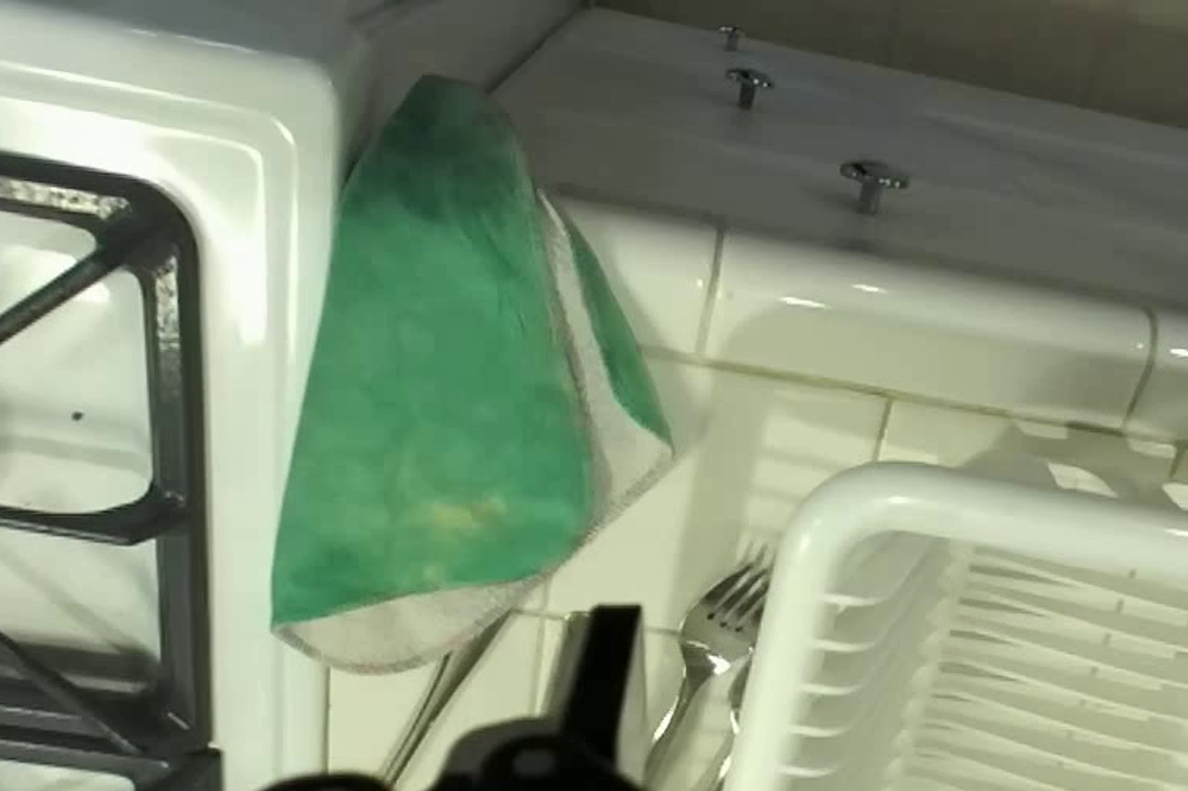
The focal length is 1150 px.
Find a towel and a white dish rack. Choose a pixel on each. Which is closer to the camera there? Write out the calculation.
Towel: pixel (480, 425), depth ≈ 39.4 cm
White dish rack: pixel (998, 744), depth ≈ 47.7 cm
Comparison: 39.4 < 47.7
Answer: towel
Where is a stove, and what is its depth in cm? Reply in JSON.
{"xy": [40, 158], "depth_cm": 36.6}
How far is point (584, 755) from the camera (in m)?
0.116
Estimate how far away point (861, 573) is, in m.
0.315
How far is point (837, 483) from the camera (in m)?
0.302
